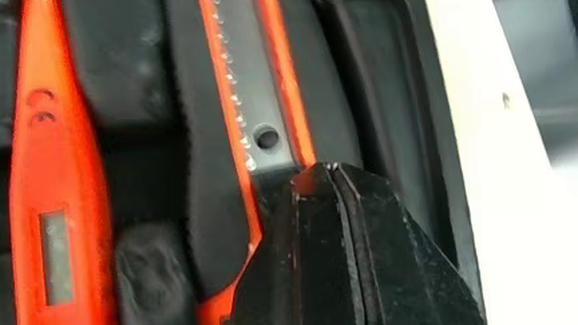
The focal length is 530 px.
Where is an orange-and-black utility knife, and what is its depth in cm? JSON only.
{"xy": [264, 100], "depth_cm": 10.3}
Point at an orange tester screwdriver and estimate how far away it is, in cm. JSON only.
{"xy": [58, 187], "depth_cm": 9.5}
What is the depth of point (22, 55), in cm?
10.3
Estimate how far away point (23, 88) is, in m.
0.10
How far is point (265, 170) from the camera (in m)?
0.10
